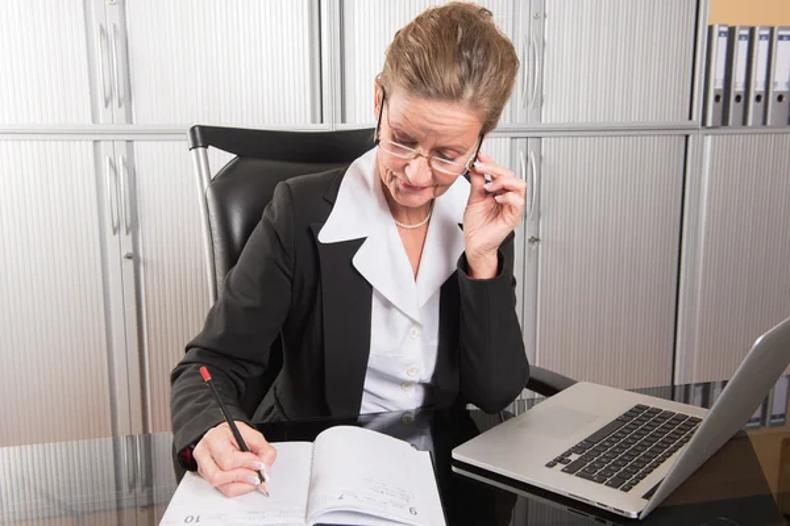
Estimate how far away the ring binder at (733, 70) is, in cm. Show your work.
Edge pixels: (739, 26), (733, 125)
True span ≈ 35.0 cm
Apparent span = √((739 − 733)² + (125 − 26)²) = 99 px
Focal length ≈ 750 px
Depth = focal length × true span / apparent span = 750 × 35.0 / 99 = 265.2 cm
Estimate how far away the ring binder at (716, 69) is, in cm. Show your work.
Edge pixels: (718, 24), (710, 126)
True span ≈ 36.3 cm
Apparent span = √((718 − 710)² + (126 − 24)²) = 102 px
Depth = focal length × true span / apparent span = 750 × 36.3 / 102 = 266.9 cm
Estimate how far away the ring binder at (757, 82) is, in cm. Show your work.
Edge pixels: (761, 27), (755, 126)
True span ≈ 34.8 cm
Apparent span = √((761 − 755)² + (126 − 27)²) = 99 px
Depth = focal length × true span / apparent span = 750 × 34.8 / 99 = 263.6 cm
